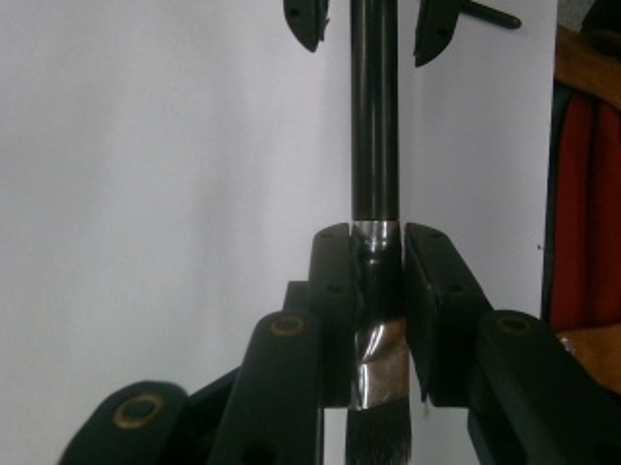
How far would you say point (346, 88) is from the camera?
0.652ft

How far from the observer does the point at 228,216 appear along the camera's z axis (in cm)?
18.6

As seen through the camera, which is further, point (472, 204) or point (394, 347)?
point (472, 204)

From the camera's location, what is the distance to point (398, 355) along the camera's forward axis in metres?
0.089

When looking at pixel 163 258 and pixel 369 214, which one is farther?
pixel 163 258

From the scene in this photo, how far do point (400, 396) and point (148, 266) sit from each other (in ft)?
0.421

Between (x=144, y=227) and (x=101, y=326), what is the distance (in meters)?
0.043

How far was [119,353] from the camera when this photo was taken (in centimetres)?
17.4

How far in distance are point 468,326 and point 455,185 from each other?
13.2 centimetres

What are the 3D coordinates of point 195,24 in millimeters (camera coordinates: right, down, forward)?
(-54, -98, 201)

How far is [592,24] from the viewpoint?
1.290 feet

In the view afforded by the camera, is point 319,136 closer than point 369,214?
No

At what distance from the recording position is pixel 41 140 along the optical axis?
0.189 meters

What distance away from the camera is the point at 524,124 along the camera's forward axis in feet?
0.650

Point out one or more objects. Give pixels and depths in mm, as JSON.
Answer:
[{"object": "silver ferrule", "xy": [379, 363], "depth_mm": 88}, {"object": "black handle", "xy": [373, 117], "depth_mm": 87}]

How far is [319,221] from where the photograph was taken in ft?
0.612

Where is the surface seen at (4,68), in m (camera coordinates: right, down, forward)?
(-0.135, -0.073, 0.194)

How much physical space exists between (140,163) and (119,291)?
2.19 inches
